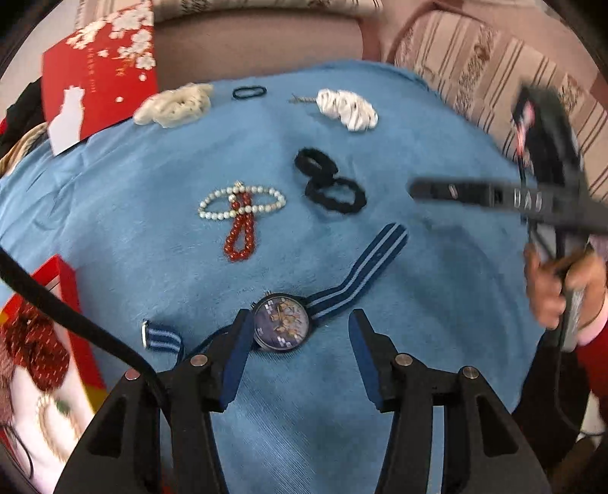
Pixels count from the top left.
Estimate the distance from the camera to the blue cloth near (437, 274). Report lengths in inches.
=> 7.4 inches.
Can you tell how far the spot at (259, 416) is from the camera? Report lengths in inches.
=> 4.7 inches.
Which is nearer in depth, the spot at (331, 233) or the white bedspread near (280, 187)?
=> Not visible.
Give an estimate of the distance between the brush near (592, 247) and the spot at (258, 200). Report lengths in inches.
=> Not found.
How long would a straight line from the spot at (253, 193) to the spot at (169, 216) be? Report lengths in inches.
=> 3.2 inches.
